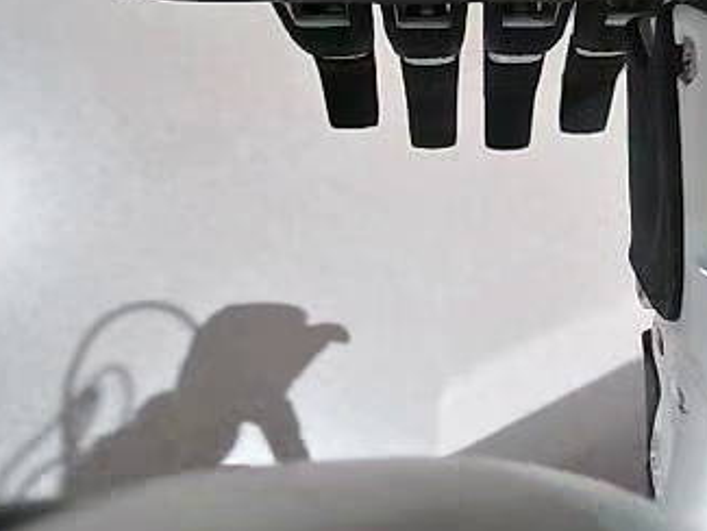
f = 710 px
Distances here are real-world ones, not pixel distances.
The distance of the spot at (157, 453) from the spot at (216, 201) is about 0.23 meters.
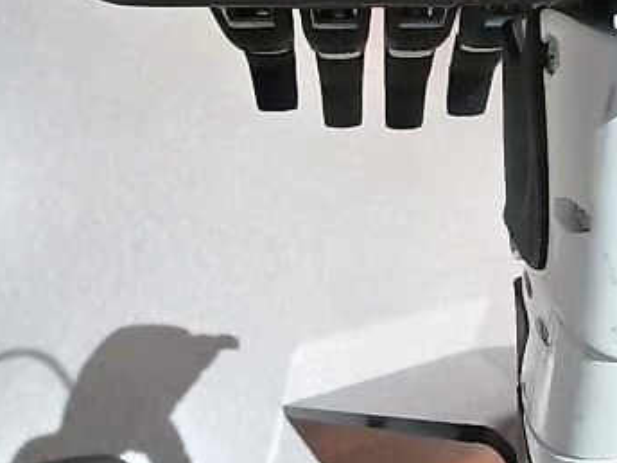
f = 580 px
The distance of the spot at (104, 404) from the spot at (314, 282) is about 0.25 meters.
